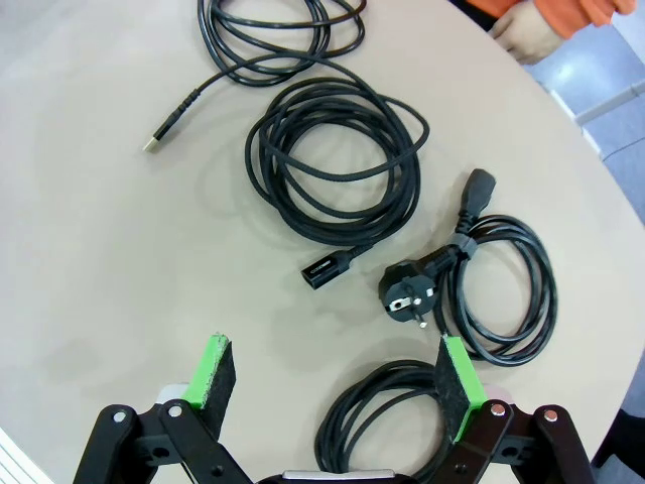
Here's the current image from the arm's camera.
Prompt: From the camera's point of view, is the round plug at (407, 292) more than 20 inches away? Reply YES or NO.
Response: NO

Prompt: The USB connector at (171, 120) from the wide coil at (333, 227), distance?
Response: Best guess: 5.6 inches.

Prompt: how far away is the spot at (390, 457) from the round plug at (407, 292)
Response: Roughly 5.4 inches.

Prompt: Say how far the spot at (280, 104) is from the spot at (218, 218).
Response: That's roughly 4.0 inches.

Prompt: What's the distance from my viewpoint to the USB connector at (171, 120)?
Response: Somewhere near 9.4 inches.

